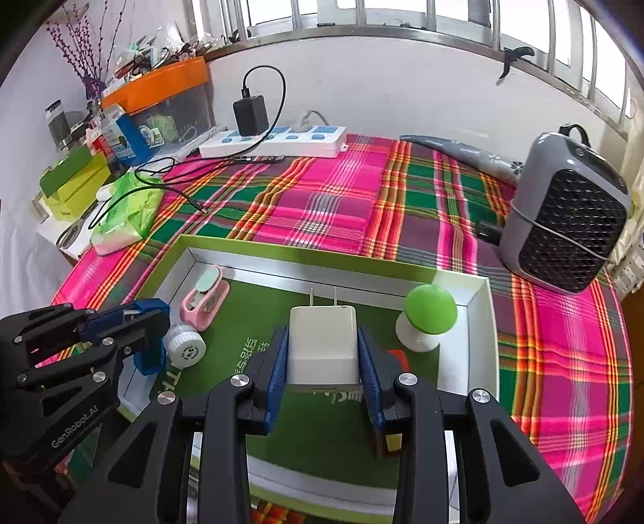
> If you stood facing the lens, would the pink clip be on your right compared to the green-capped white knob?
yes
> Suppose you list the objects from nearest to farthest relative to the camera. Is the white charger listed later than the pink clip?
no
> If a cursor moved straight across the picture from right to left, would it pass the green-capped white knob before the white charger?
yes
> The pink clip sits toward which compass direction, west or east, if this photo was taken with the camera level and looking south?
east
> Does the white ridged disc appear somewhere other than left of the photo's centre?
no
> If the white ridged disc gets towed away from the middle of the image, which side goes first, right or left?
left
